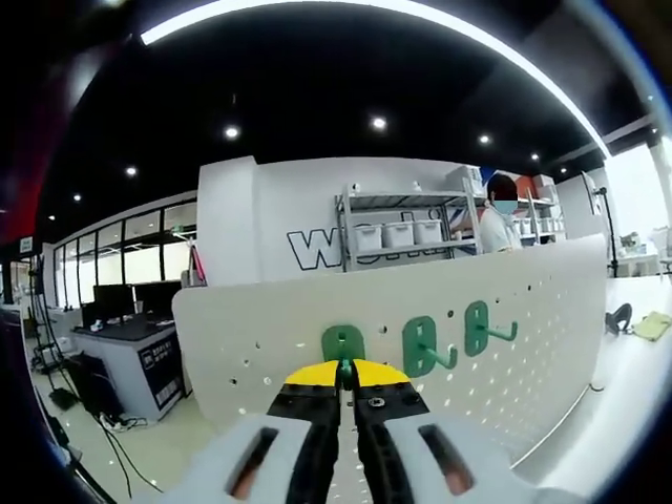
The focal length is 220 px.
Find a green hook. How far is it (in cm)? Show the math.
Position in the image: (344, 342)
Opposite edges: (321, 343), (363, 341)
Size in the image = sqrt((363 - 321)^2 + (343 - 341)^2) = 42 px
True size ≈ 2.6 cm
Distance from the camera = focal length * true size / size in the image = 220 * 2.6 / 42 = 13.6 cm
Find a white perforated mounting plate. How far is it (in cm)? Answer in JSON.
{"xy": [525, 305], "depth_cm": 15.1}
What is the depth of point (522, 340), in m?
0.150
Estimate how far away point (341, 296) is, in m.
0.131
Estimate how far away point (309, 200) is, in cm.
262.0
